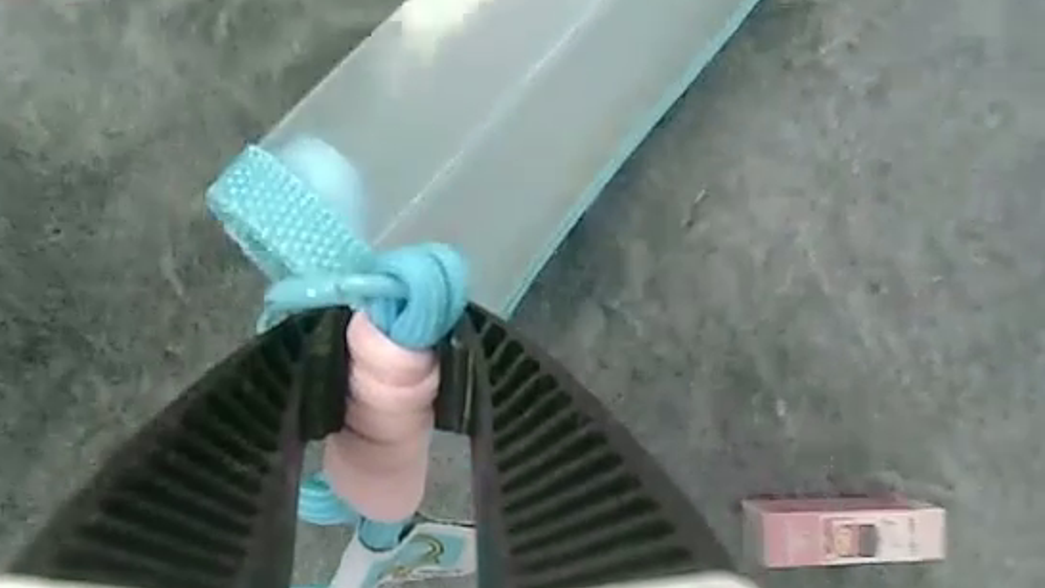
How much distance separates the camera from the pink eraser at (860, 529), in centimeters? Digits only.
26.1

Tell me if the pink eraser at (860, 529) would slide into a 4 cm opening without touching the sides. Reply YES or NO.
YES

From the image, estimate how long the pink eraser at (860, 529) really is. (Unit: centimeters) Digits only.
6.1

